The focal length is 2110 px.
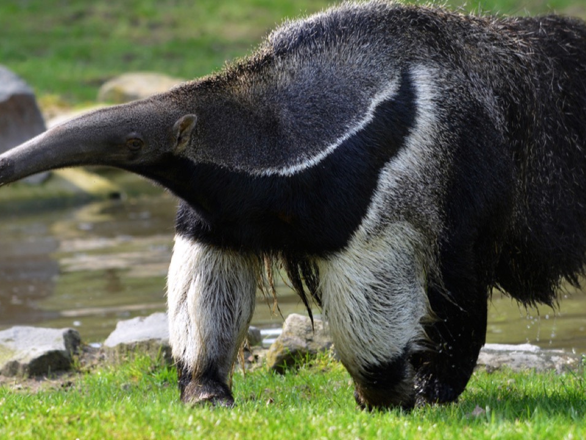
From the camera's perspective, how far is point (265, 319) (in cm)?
1850

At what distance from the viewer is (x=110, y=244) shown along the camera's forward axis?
25.0 m

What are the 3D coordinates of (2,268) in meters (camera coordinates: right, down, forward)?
(-3.21, 0.54, 23.29)

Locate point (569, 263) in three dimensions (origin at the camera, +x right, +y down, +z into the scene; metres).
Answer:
(1.68, 0.26, 12.88)

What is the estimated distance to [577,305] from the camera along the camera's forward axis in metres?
18.0

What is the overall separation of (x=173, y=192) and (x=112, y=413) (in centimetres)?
148

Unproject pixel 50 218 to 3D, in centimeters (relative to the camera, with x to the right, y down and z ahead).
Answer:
(-337, -2, 2932)

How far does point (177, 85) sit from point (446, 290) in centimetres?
186

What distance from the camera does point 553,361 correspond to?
46.2 feet

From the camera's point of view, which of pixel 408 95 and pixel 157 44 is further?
pixel 157 44

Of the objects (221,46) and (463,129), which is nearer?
(463,129)

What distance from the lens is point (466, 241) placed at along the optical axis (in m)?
10.9

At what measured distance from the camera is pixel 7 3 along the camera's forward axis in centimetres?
6043

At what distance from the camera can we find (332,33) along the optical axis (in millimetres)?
10854

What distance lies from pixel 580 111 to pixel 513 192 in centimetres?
166

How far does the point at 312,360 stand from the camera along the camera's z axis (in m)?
14.4

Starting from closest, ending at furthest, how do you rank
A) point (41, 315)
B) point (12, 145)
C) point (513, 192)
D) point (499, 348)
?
point (513, 192) → point (499, 348) → point (41, 315) → point (12, 145)

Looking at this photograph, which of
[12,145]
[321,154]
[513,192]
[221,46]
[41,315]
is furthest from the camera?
[221,46]

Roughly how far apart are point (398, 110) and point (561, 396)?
1.85m

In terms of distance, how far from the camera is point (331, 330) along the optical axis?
33.8 ft

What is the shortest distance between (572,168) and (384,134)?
306 cm

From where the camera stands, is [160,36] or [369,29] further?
[160,36]

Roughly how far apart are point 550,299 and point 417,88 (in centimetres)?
305
